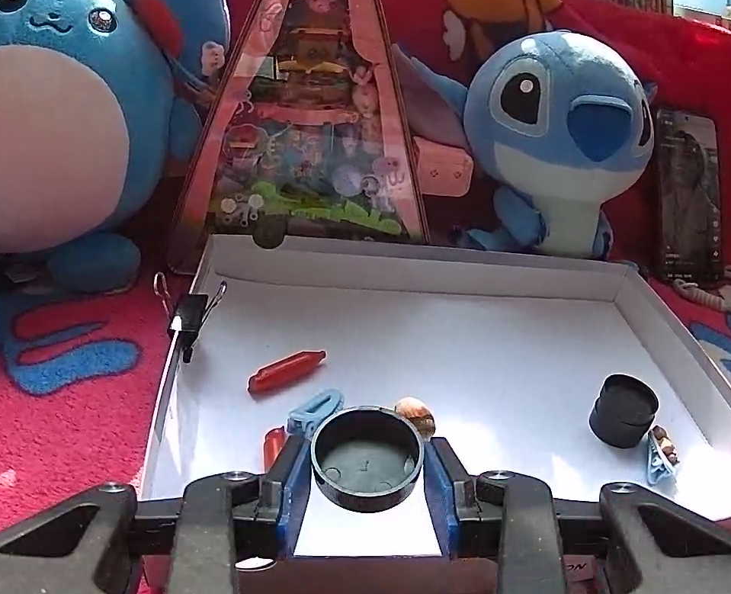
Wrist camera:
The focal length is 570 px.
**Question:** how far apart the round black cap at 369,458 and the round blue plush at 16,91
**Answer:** roughly 26.1 centimeters

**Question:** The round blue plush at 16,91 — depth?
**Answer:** It's roughly 24.9 centimeters from the lens.

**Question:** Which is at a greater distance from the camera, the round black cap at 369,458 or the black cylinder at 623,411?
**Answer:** My answer is the black cylinder.

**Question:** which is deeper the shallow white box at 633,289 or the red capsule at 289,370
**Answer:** The shallow white box sits farther back.

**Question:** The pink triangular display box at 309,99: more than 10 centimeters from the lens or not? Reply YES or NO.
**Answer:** YES

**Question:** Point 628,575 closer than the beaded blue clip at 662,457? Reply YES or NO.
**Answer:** YES

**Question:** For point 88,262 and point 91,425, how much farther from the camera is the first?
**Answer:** Roughly 8.5 centimeters.

